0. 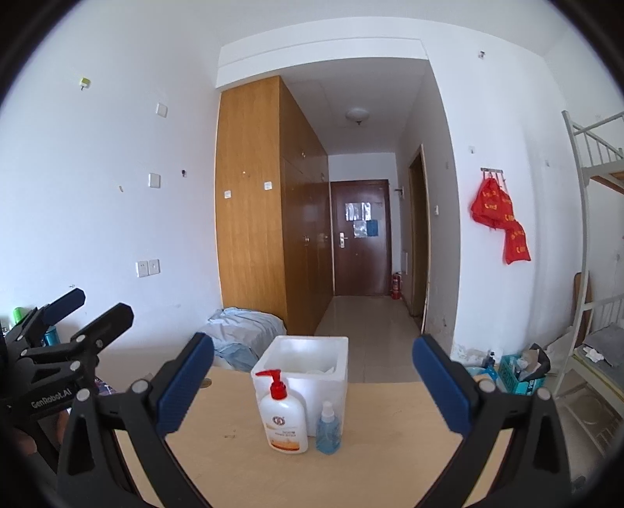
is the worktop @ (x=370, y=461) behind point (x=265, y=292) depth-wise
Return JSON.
{"result": false}
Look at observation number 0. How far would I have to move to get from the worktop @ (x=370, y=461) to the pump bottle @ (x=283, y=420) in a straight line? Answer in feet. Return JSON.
{"result_ft": 0.6}
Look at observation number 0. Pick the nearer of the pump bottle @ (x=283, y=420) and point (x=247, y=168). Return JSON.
{"result": "pump bottle @ (x=283, y=420)"}
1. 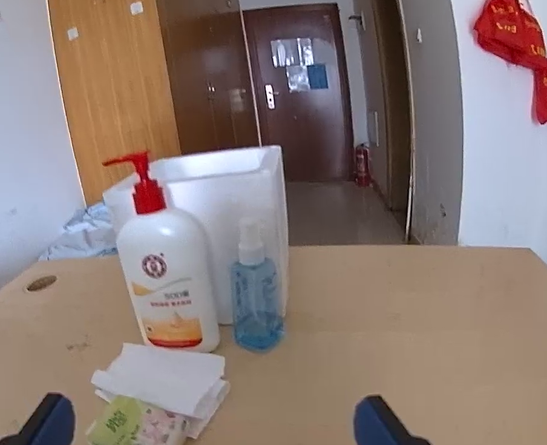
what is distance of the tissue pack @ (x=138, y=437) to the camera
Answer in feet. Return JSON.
{"result_ft": 0.7}
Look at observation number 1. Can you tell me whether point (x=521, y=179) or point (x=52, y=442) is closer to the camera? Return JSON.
{"result": "point (x=52, y=442)"}
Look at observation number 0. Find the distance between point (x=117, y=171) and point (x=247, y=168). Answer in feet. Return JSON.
{"result_ft": 3.4}
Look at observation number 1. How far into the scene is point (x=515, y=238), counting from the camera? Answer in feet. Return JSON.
{"result_ft": 5.0}
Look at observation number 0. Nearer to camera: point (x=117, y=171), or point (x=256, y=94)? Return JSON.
{"result": "point (x=117, y=171)"}
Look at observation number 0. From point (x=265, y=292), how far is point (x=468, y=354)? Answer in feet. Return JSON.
{"result_ft": 5.5}
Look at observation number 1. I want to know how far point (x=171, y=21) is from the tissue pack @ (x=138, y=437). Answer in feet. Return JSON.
{"result_ft": 6.2}
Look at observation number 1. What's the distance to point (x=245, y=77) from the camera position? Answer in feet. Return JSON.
{"result_ft": 11.7}
